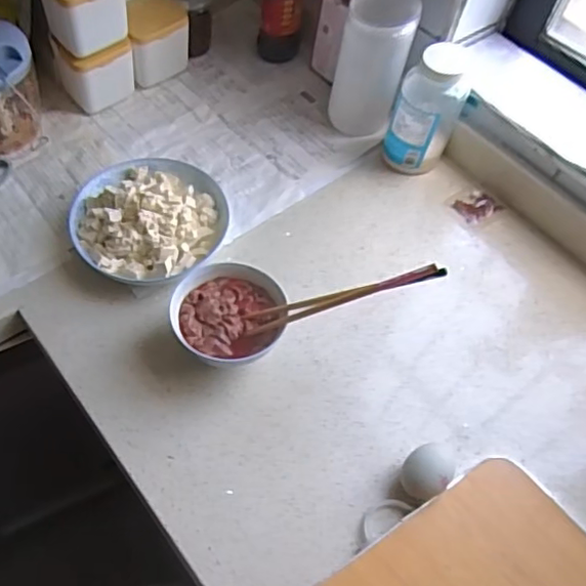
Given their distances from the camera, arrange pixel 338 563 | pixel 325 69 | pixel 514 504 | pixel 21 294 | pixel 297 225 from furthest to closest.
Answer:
1. pixel 325 69
2. pixel 297 225
3. pixel 21 294
4. pixel 514 504
5. pixel 338 563

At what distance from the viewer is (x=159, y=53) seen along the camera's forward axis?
35.18 inches

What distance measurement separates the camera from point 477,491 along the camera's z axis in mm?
596

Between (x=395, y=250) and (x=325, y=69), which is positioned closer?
(x=395, y=250)

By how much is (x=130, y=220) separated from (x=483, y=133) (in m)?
0.46

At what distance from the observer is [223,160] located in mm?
849

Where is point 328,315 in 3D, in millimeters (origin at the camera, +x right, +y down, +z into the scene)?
(36, 30, 710)

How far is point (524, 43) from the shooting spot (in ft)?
2.94

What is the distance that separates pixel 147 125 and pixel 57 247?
245mm

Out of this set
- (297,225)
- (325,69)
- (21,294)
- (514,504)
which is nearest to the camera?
(514,504)

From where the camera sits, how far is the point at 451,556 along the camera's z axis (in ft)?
1.81

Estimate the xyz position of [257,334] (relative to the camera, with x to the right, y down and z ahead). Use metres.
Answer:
(-0.041, 0.046, 0.628)

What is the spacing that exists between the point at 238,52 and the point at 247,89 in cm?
10.9

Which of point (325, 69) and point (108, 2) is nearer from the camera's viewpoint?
point (108, 2)

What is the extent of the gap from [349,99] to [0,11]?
0.52 m

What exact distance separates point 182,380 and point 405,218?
0.36 m

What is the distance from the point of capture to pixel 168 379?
2.099 ft

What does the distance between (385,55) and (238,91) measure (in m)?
0.22

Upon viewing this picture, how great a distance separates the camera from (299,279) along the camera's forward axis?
74.8 centimetres

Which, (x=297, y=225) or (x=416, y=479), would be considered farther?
(x=297, y=225)

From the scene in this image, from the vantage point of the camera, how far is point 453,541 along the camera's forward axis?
56.2 cm

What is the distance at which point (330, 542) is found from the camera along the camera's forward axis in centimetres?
55.3

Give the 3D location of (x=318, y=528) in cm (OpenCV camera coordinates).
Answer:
(2.5, 23.2, 56.0)
